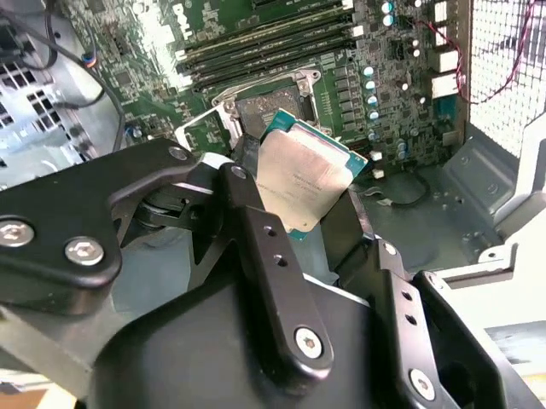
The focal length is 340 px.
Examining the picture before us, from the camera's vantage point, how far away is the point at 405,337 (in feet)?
0.25

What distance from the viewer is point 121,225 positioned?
0.09 m

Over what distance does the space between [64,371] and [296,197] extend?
109 millimetres

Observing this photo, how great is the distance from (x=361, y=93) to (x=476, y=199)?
0.442 feet

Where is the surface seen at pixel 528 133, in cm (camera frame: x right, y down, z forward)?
(14.2, -3.8, 18.4)

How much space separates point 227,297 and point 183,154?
52mm

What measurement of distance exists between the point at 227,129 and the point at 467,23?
0.21 meters

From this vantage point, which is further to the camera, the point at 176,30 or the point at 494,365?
the point at 176,30

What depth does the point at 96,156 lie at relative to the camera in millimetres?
369

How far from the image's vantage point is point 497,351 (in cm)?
9.0

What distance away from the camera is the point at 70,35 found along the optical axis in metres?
0.30

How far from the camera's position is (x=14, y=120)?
283 mm

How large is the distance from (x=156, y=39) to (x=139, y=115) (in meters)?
0.07

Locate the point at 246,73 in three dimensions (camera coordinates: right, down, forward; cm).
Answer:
(-2.2, -11.4, 29.9)

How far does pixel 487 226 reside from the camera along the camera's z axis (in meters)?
0.23

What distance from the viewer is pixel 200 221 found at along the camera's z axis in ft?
0.35

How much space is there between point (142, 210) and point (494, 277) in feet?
0.75

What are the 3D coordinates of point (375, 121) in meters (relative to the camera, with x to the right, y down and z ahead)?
(0.099, -0.078, 0.322)

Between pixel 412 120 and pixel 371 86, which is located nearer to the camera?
pixel 371 86

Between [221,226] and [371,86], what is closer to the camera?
[221,226]

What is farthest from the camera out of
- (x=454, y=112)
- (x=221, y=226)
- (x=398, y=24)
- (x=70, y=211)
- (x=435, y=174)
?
(x=435, y=174)

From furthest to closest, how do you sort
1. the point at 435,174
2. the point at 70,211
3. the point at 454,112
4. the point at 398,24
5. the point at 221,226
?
the point at 435,174 → the point at 454,112 → the point at 398,24 → the point at 221,226 → the point at 70,211

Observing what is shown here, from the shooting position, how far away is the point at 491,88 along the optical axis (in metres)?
0.23
